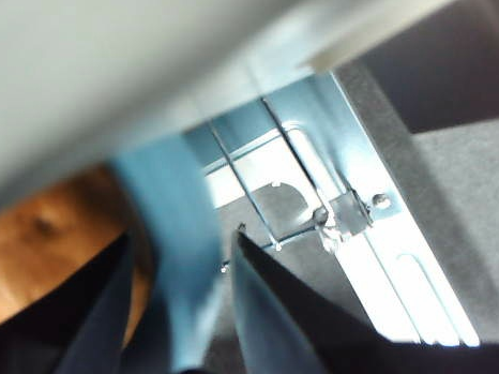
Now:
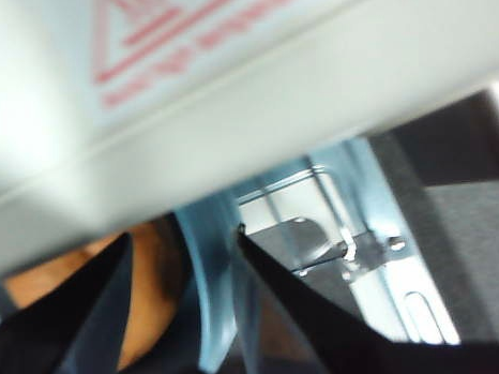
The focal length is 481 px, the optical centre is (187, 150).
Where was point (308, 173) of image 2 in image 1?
[277, 132]
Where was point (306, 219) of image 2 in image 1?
[281, 183]
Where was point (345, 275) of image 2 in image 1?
[328, 244]
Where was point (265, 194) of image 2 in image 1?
[231, 161]
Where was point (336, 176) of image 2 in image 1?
[309, 132]
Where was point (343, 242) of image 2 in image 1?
[322, 207]
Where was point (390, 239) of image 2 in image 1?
[374, 197]
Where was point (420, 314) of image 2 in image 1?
[413, 278]
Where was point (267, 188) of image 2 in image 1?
[233, 153]
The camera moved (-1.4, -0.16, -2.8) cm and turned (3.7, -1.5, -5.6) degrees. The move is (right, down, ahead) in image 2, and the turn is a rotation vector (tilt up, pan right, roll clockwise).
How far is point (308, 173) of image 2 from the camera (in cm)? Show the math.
Same point in image 1: (277, 132)
Lens distortion: small
Corrected for the turn = (277, 132) rotated by (-3.7, 1.5, 5.6) degrees = (290, 173)
Disparity in x = 290 − 308 = -18 px
Pixels from centre = 290 − 187 = 103 px
Depth = (focal length × move right − pixels from centre × move ahead) ÷ disparity = (481 × (-1.4) − 103 × (-2.8)) ÷ (-18) = (-673.4 − (-288.4)) ÷ (-18) = -385 ÷ (-18) = 21.4 cm
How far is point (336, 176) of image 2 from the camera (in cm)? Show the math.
Same point in image 1: (309, 132)
Lens distortion: small
Corrected for the turn = (309, 132) rotated by (-3.7, 1.5, 5.6) degrees = (322, 176)
Disparity in x = 322 − 336 = -14 px
Pixels from centre = 322 − 187 = 135 px
Depth = (focal length × move right − pixels from centre × move ahead) ÷ disparity = (481 × (-1.4) − 135 × (-2.8)) ÷ (-14) = (-673.4 − (-378)) ÷ (-14) = -295.4 ÷ (-14) = 21.1 cm
